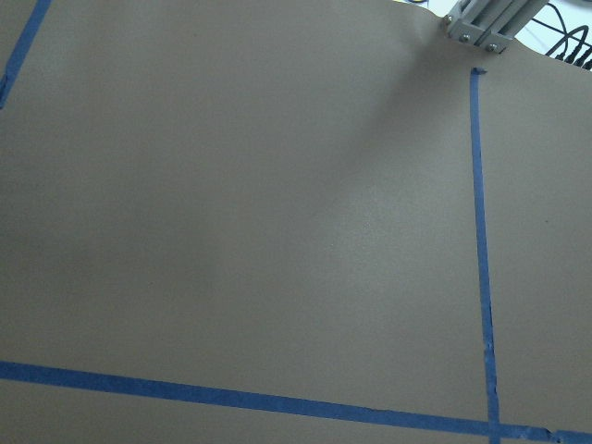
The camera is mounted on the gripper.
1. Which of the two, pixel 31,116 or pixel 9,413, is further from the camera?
pixel 31,116
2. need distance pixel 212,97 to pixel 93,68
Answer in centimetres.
9.3 centimetres
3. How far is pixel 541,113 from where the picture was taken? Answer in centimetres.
45.6 centimetres
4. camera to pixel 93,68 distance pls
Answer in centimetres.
33.7 centimetres
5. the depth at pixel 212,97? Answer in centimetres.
35.6 centimetres
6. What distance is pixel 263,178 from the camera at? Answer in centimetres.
34.3 centimetres
